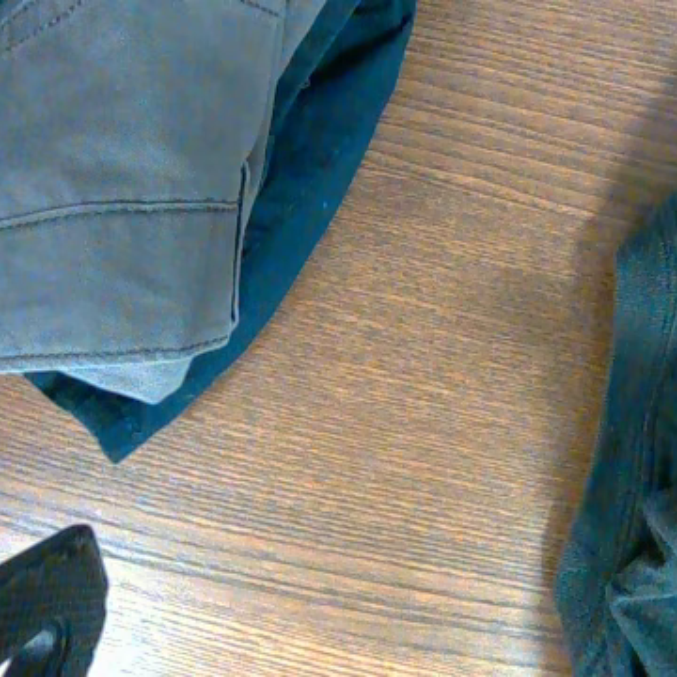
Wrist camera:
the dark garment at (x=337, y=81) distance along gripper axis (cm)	15.9
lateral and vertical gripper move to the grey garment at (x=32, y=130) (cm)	left 8.9, up 5.3
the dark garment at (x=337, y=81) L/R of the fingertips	left
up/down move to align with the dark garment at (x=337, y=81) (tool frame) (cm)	up 6.0
